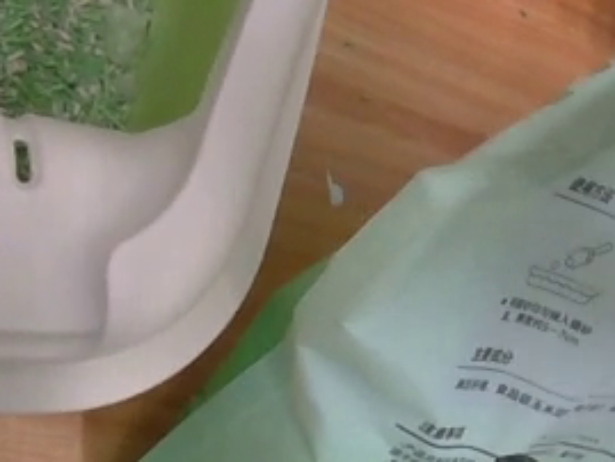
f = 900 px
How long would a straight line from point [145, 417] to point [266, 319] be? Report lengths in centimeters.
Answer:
7.7
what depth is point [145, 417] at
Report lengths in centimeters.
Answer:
31.1
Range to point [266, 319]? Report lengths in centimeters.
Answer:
26.4
